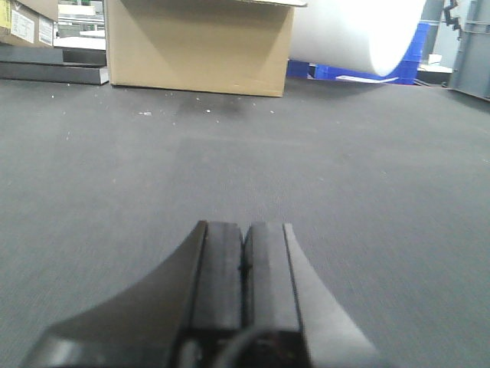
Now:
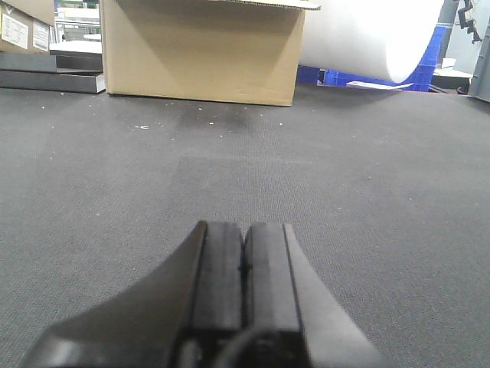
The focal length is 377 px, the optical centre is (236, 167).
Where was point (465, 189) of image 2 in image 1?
[433, 165]
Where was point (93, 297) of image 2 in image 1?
[118, 237]
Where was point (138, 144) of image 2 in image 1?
[143, 128]
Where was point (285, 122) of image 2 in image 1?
[276, 110]
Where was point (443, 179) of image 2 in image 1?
[415, 156]
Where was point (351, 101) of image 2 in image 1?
[338, 93]
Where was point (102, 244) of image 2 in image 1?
[120, 202]
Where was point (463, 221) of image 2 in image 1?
[428, 189]
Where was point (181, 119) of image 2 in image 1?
[181, 107]
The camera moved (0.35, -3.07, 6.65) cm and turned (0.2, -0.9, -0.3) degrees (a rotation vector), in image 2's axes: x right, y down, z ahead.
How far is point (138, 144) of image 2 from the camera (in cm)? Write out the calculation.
Match in image 1: (143, 128)
Lens distortion: small
Corrected for the turn = (143, 128) rotated by (-0.2, 0.9, 0.3) degrees = (149, 129)
Disparity in y = 129 − 144 = -15 px
Pixels from centre = 129 − 167 = -38 px
Depth = (focal length × move down − pixels from centre × move ahead) ÷ disparity = (377 × (-3.07) − (-38) × 6.65) ÷ (-15) = (-1157.39 − (-252.7)) ÷ (-15) = -904.69 ÷ (-15) = 60.3 cm
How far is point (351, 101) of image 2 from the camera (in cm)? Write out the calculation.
Match in image 1: (338, 93)
Lens distortion: small
Corrected for the turn = (338, 93) rotated by (-0.2, 0.9, 0.3) degrees = (345, 95)
Disparity in x = 345 − 351 = -6 px, too small to triangulate
Estimated depth ≈ 102.3 cm
